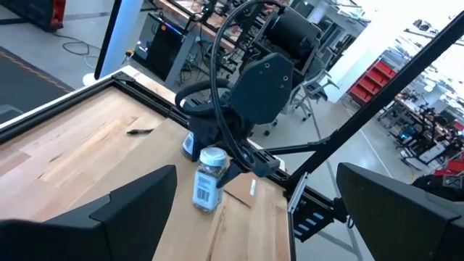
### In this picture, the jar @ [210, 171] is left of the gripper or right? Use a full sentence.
In this image, the jar @ [210, 171] sits on the gripper's left.

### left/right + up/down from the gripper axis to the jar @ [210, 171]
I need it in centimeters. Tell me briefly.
Move the gripper 4.8 centimeters left and 13.3 centimeters down.

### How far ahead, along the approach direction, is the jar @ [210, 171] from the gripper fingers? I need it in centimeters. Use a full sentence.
For the fingertips to be even with the jar @ [210, 171], the arm must advance 23.9 centimeters.

